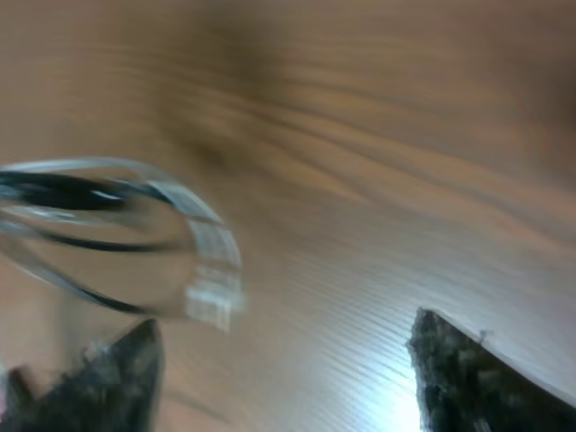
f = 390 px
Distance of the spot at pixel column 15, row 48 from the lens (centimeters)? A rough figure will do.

64 centimeters

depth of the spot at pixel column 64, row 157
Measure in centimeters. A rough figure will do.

49 centimeters

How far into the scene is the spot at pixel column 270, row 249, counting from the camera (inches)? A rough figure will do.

10 inches

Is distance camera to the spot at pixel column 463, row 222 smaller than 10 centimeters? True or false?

false

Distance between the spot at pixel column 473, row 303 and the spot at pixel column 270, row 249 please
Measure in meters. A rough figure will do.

0.13 meters

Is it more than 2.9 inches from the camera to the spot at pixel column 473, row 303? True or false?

true

